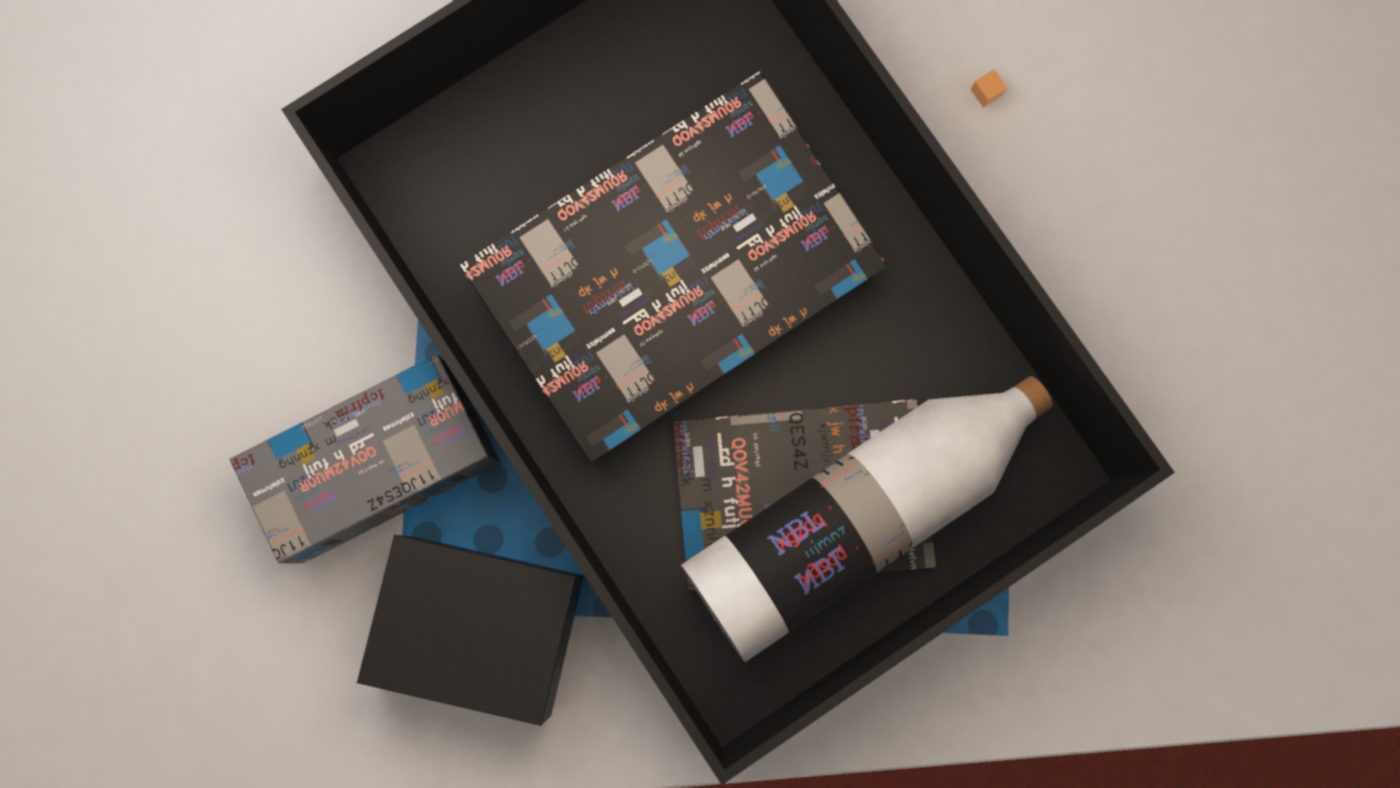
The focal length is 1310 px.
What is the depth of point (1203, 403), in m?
1.089
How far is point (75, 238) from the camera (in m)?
1.108
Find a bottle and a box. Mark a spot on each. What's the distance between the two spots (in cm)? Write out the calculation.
Bottle: at (860, 514), depth ≈ 97.4 cm
Box: at (673, 266), depth ≈ 103.3 cm
Gap in the image plane ≈ 23.6 cm
Depth gap = 103.3 − 97.4 = 5.9 cm
Straight-line distance = √(gap in the image plane² + depth gap²) = √(23.6² + 5.9²) = 24.3 cm
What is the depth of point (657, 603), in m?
1.066
